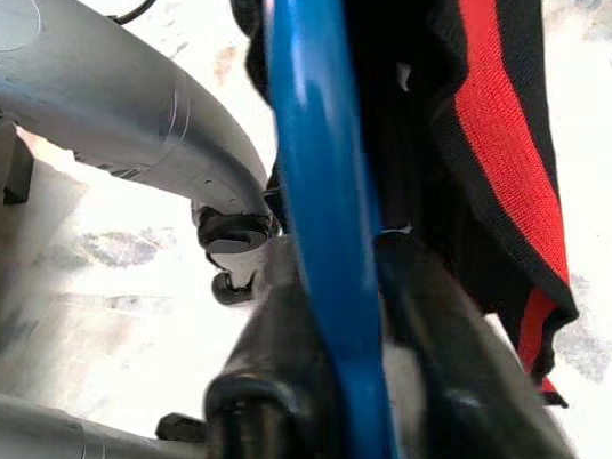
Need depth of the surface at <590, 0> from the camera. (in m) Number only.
0.934

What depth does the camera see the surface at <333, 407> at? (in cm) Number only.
6.2

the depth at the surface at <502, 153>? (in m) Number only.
0.108

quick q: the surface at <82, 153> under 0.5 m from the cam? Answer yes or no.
Yes

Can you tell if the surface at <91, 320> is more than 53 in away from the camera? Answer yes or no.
No

